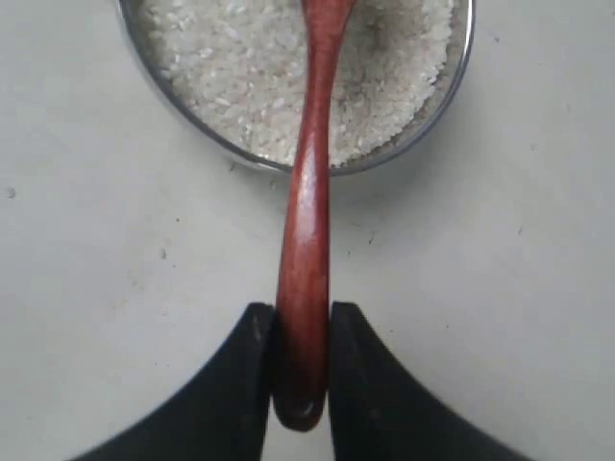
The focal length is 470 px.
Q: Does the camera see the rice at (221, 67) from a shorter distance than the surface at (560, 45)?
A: yes
